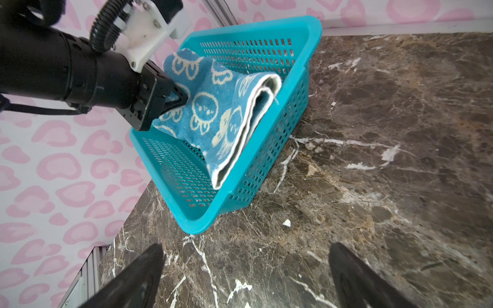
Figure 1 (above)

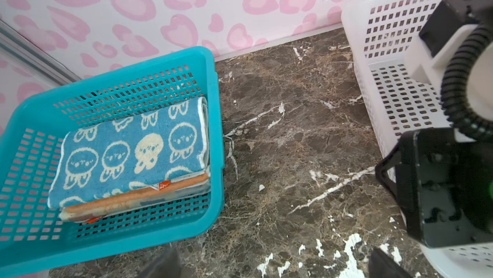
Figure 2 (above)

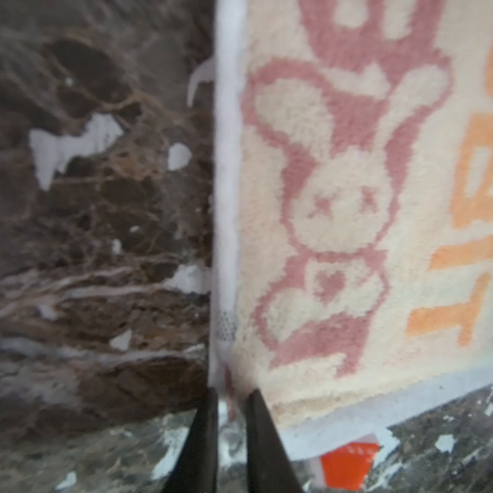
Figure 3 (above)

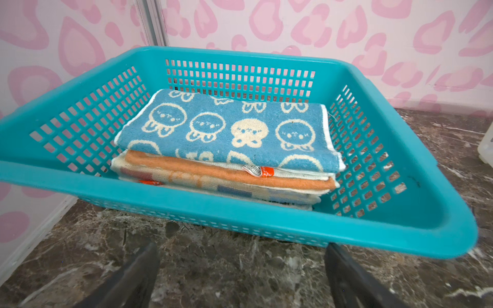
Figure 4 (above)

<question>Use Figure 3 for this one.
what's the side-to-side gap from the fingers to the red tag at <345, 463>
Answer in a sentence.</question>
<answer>That's 5.9 cm right.</answer>
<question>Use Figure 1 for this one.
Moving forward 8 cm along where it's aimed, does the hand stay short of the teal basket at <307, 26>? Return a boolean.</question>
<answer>True</answer>
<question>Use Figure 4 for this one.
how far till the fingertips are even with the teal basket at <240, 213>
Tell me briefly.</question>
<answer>1.0 cm.</answer>
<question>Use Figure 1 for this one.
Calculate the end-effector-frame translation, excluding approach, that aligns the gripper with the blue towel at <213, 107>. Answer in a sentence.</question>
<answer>Shift 4.8 cm left and 2.6 cm up.</answer>
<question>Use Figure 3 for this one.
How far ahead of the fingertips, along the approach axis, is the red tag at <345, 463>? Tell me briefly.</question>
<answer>Approximately 1.6 cm.</answer>
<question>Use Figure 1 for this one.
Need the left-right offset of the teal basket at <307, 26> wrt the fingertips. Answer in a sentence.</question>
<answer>It comes to 7.0 cm right.</answer>
